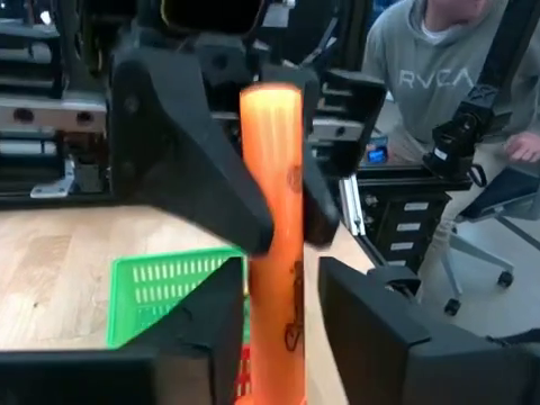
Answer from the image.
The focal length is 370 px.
fingertips → the orange marker near [277, 270]	1.0 centimetres
